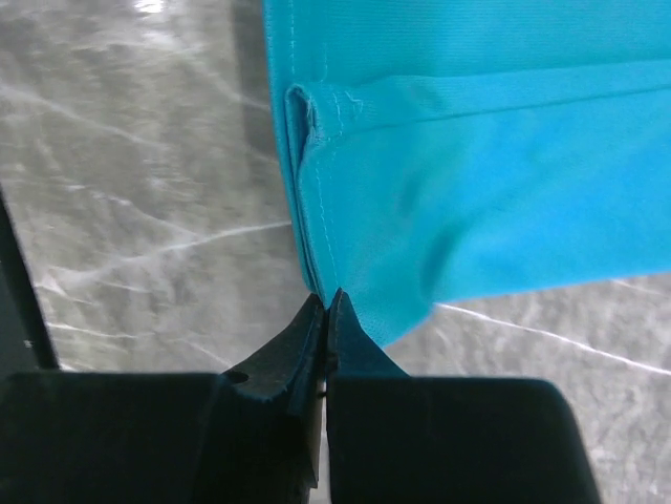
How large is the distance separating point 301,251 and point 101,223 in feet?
0.250

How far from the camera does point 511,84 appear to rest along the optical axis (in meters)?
0.156

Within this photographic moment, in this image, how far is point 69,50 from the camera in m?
0.131

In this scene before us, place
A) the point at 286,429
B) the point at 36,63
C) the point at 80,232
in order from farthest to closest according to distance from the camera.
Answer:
the point at 80,232, the point at 36,63, the point at 286,429

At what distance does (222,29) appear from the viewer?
0.446 feet

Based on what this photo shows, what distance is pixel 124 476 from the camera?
0.096ft

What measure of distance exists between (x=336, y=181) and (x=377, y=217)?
0.024m

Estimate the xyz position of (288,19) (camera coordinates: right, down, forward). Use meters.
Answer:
(-0.018, -0.077, 0.136)

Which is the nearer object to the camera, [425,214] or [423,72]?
[423,72]

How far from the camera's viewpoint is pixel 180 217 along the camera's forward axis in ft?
0.520

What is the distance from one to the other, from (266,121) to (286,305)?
0.256 feet

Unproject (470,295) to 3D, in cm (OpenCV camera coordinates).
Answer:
(6.0, 2.1, 19.4)

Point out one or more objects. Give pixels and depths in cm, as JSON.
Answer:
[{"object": "cloth", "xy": [472, 158], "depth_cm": 16.5}]

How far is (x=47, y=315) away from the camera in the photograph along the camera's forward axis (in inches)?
6.47

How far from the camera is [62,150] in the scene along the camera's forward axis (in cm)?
14.2

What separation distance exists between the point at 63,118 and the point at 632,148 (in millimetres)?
222

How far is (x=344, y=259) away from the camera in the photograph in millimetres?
171

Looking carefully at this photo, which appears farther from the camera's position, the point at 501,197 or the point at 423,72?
the point at 501,197
